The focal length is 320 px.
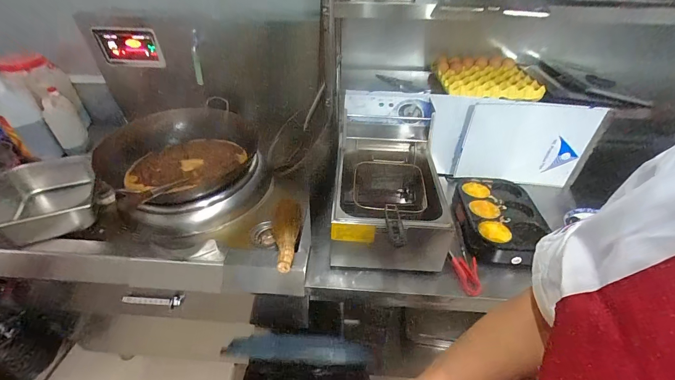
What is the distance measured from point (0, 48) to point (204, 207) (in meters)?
1.000

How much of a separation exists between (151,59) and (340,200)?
2.963 feet

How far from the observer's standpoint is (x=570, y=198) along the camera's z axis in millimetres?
1186

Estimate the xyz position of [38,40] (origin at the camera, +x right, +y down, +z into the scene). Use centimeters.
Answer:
(-108.8, -54.6, 118.1)

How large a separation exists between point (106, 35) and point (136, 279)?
0.888 metres

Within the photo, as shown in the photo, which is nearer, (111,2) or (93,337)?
(111,2)

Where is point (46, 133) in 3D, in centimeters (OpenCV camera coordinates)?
(-104.3, -20.3, 116.3)

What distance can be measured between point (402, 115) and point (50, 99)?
3.990 feet

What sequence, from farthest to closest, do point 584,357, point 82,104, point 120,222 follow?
1. point 82,104
2. point 120,222
3. point 584,357

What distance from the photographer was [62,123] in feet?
3.894

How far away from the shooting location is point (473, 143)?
1.081m

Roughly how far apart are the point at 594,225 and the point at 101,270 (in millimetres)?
1070

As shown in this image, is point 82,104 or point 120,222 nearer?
point 120,222

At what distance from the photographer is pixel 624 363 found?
0.743ft

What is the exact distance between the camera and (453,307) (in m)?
0.825

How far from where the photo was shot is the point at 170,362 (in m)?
1.318

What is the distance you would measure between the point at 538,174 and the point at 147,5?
141.8 centimetres

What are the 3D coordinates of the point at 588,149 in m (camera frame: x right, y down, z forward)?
(0.804, -0.131, 1.037)

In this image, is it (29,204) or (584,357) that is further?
(29,204)

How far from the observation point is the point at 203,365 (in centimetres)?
132.5

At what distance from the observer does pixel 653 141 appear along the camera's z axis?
1.044 meters

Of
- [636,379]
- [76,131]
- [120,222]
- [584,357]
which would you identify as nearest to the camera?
[636,379]

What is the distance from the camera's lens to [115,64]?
126.5 cm
